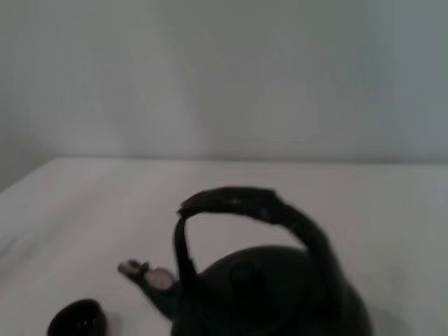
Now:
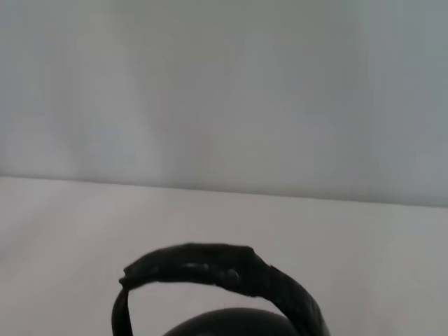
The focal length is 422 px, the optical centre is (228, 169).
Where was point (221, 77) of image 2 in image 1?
[251, 51]
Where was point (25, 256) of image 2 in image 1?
[90, 216]
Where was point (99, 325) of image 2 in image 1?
[157, 264]
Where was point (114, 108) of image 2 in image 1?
[157, 85]
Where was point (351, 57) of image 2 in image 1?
[368, 25]
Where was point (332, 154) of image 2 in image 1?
[355, 116]
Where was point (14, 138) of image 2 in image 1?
[70, 117]
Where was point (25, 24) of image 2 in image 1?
[77, 14]
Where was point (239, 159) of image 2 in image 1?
[270, 125]
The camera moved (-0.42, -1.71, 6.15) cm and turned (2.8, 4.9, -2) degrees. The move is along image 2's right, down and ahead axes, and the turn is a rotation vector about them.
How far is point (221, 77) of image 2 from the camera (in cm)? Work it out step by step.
Same point in image 1: (251, 51)
Lens distortion: small
Corrected for the turn = (251, 51) rotated by (-2.8, -4.9, 2) degrees = (219, 73)
Disparity in y = 73 - 77 = -4 px, too small to triangulate
Depth: about 46.3 cm
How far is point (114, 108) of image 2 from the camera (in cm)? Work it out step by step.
Same point in image 1: (157, 85)
Lens distortion: small
Corrected for the turn = (157, 85) rotated by (-2.8, -4.9, 2) degrees = (123, 102)
Disparity in x = 123 - 114 = 9 px, too small to triangulate
Depth: about 56.1 cm
